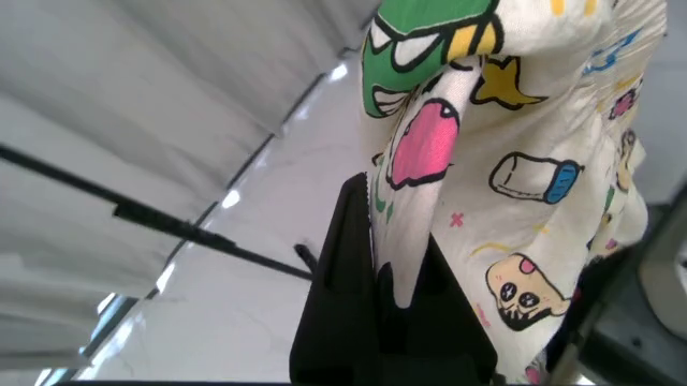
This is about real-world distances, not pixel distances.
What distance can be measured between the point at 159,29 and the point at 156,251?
3.149 feet

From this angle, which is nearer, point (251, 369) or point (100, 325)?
point (251, 369)

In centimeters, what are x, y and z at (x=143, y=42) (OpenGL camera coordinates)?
(-66.3, 51.1, -115.5)

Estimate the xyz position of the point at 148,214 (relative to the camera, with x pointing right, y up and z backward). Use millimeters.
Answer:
(-368, -39, -663)

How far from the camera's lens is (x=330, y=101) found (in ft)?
5.205

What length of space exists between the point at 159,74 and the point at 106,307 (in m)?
1.101

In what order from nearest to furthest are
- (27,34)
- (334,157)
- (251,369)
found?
(27,34) → (251,369) → (334,157)

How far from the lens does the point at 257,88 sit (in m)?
1.515

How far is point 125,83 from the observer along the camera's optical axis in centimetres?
118.3

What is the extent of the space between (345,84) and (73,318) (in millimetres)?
1557

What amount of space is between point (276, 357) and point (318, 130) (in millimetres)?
927

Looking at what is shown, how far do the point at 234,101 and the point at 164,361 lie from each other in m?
1.117

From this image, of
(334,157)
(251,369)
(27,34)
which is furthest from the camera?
(334,157)

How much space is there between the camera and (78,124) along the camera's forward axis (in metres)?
1.151

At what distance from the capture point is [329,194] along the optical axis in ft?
4.488

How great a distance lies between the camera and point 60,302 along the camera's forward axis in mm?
1414

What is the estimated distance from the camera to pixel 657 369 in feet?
0.741

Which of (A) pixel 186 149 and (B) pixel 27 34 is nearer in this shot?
(B) pixel 27 34

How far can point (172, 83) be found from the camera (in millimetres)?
1282

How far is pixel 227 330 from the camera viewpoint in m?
1.341

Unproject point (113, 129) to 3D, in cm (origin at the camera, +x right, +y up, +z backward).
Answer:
(-81.3, 23.4, -123.1)

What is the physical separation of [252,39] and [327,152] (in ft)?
1.793
